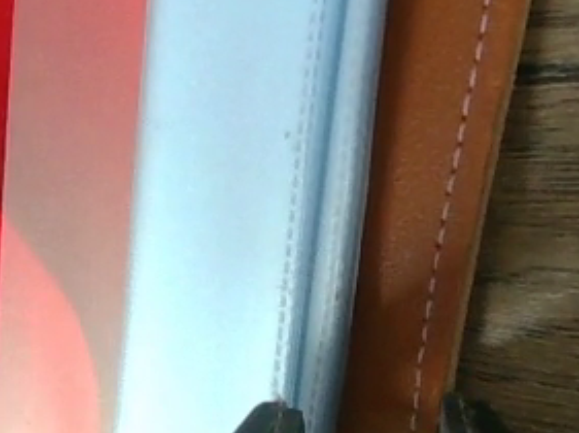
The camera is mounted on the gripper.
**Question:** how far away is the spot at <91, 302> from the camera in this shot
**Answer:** 11.5 cm.

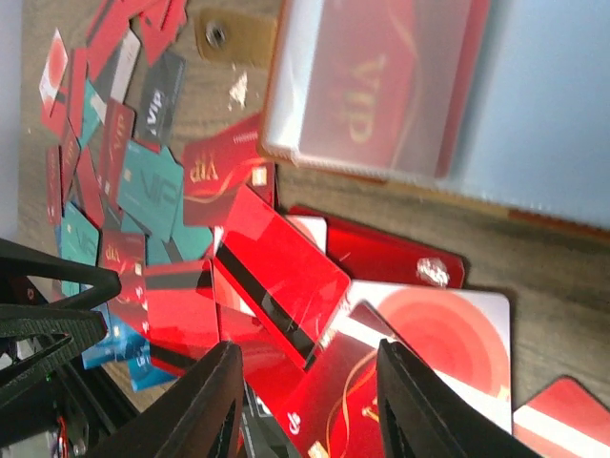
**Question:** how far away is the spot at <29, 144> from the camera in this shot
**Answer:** 50.3 cm.

